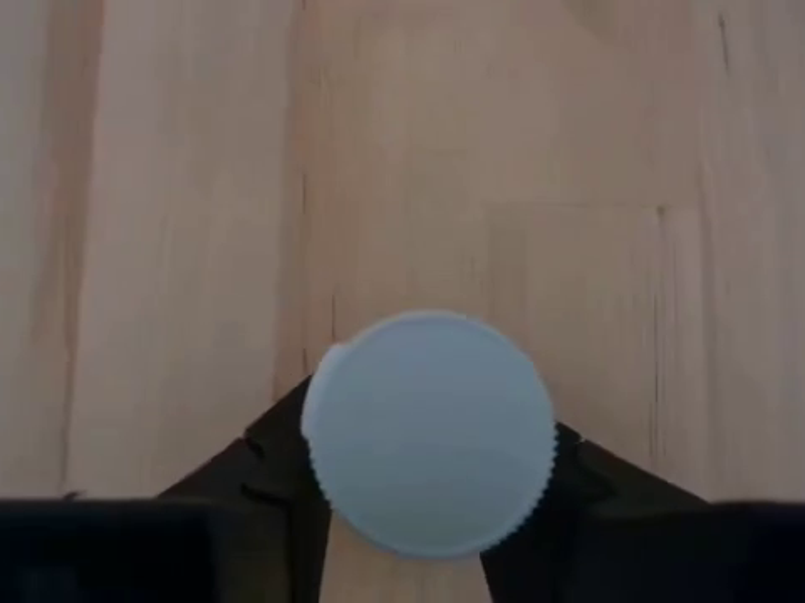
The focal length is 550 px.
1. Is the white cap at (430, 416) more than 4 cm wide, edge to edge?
No
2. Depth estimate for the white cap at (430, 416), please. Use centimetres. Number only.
6.4
